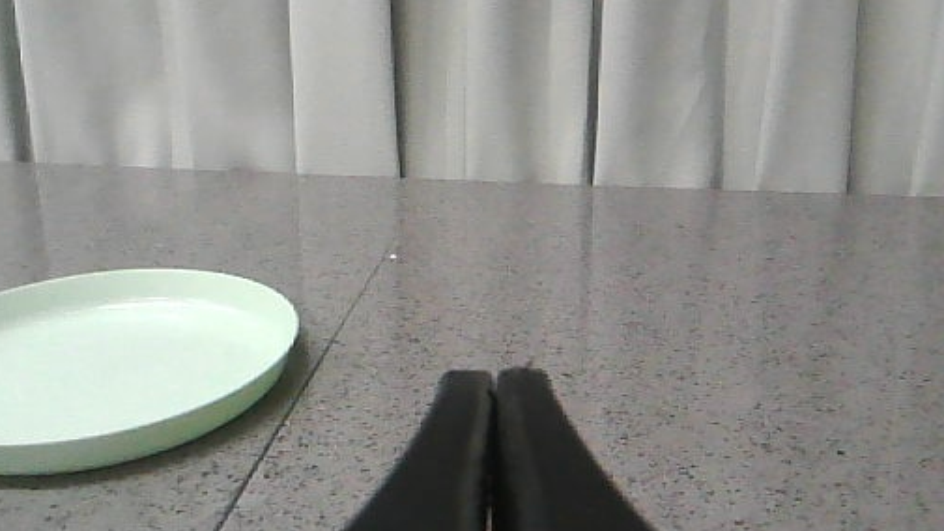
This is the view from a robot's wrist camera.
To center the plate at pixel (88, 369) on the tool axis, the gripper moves 19.1 cm left and 16.2 cm down.
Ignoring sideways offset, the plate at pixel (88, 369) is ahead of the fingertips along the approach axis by 28.7 cm.
